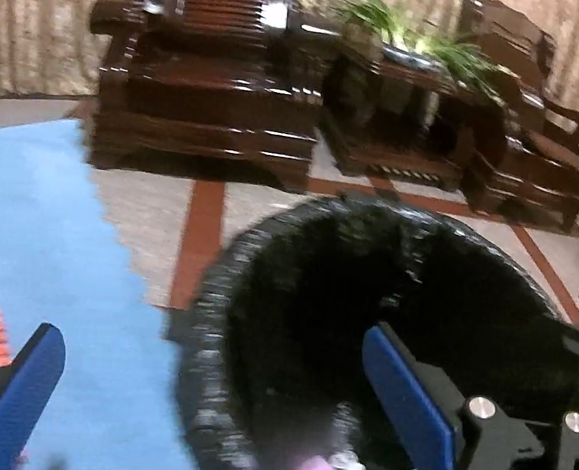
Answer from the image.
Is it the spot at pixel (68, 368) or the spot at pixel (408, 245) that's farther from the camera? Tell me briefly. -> Farther: the spot at pixel (408, 245)
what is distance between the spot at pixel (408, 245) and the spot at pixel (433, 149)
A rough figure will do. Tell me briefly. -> About 1.58 m apart.
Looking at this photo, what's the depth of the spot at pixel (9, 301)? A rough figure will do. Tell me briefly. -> Close to 0.22 m.
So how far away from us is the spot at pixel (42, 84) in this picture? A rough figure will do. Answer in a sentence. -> That's 1.75 m.
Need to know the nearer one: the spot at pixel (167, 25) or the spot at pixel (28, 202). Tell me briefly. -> The spot at pixel (28, 202).
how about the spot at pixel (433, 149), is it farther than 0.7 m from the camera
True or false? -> true
